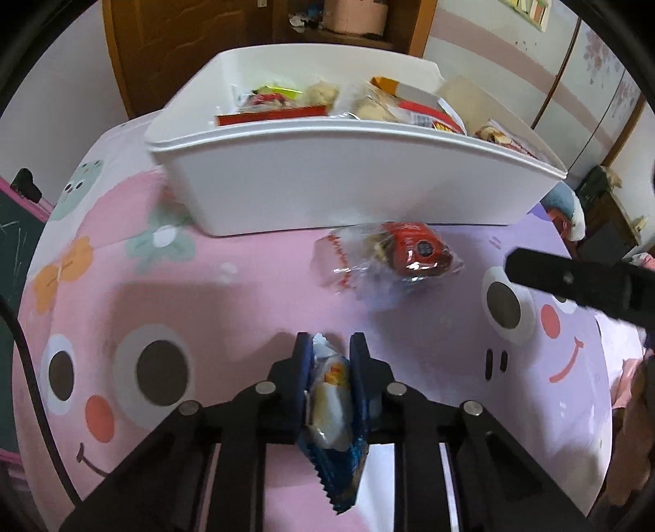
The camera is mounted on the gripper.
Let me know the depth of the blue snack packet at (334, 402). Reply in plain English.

It's 84 millimetres away.

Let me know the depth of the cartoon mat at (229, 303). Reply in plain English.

It's 146 millimetres away.

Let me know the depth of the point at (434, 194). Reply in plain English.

It's 149 millimetres away.

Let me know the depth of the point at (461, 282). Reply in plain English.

It's 166 millimetres away.

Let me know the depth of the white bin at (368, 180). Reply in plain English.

It's 134 millimetres away.

